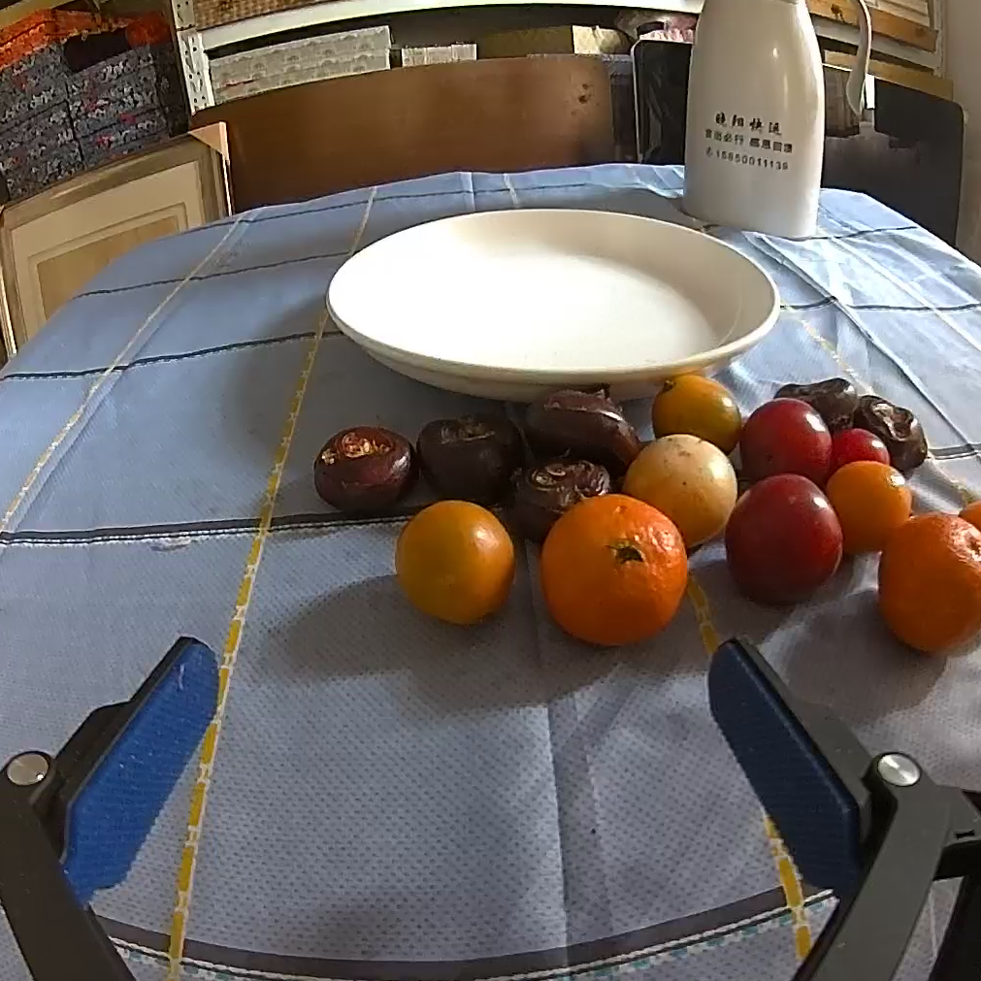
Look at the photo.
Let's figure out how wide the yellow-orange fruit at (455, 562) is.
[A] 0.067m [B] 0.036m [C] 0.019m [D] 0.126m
[B]
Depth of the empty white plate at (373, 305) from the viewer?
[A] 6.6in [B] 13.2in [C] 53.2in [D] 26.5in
[B]
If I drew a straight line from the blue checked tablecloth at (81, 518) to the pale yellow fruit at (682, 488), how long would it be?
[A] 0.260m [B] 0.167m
[A]
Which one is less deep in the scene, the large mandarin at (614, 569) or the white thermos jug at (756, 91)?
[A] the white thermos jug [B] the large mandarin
[B]
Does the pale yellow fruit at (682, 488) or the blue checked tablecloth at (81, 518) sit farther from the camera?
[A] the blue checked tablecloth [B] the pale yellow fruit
[A]
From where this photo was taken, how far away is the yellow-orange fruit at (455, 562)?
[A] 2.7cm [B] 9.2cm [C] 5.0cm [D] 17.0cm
[D]
